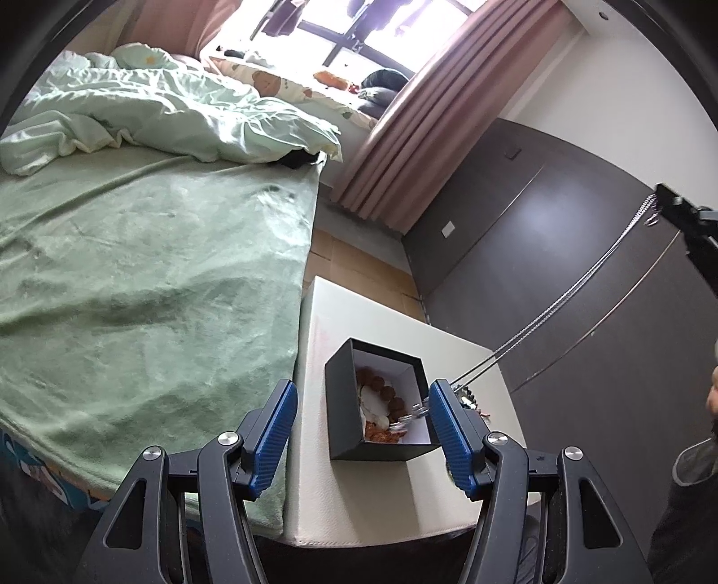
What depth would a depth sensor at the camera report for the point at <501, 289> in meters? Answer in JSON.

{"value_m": 1.04}

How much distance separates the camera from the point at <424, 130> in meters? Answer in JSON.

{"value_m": 1.34}

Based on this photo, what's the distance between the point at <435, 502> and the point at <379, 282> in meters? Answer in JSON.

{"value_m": 1.24}

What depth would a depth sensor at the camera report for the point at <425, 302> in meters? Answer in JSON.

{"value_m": 1.50}

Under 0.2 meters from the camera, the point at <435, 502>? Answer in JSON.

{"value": false}

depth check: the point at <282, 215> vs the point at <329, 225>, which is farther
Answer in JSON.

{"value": "point at <329, 225>"}

